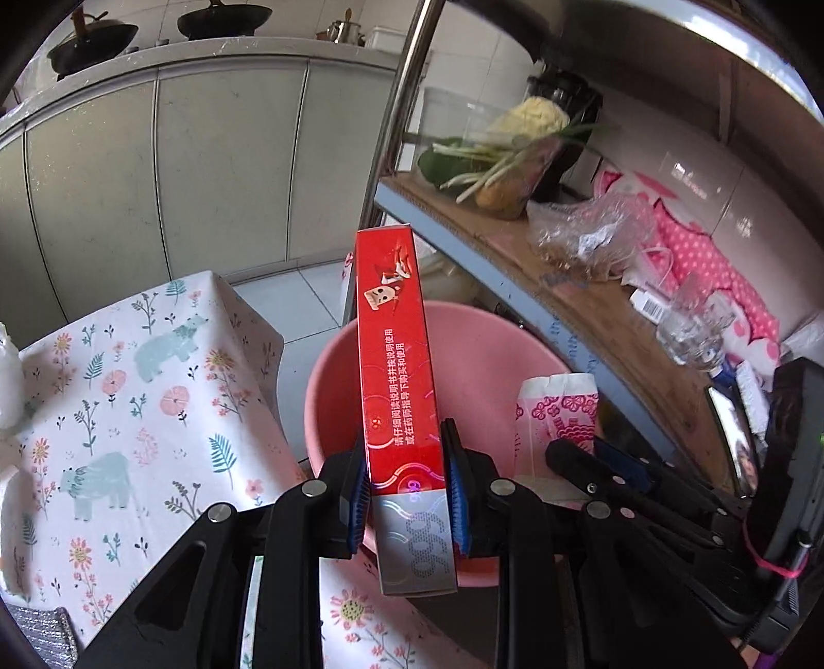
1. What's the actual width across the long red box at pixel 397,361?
0.024 meters
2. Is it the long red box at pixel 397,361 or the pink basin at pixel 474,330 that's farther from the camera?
the pink basin
